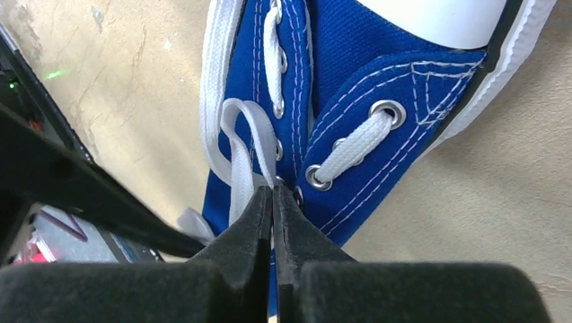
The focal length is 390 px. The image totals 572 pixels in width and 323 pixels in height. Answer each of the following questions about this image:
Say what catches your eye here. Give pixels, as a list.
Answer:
- white lace (248, 142)

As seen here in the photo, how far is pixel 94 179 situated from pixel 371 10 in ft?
0.360

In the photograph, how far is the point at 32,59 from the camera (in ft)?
1.343

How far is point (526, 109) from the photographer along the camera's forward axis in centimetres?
12.2

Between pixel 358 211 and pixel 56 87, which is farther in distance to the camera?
pixel 56 87

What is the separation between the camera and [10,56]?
43.6 centimetres

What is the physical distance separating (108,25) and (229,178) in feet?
0.594

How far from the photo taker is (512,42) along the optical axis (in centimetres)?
8.9

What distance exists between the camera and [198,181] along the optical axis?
279mm

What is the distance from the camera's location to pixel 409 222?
0.560ft

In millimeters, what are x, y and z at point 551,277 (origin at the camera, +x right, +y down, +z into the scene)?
(94, 41, 140)

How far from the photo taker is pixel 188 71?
231mm

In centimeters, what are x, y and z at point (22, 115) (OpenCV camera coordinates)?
(-30.7, -5.4, 44.1)

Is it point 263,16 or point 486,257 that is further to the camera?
point 486,257

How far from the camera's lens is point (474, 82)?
0.317 ft

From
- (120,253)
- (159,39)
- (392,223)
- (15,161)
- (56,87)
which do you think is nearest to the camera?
(15,161)

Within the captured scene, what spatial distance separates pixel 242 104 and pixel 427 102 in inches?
2.70

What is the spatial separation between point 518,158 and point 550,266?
0.138 ft
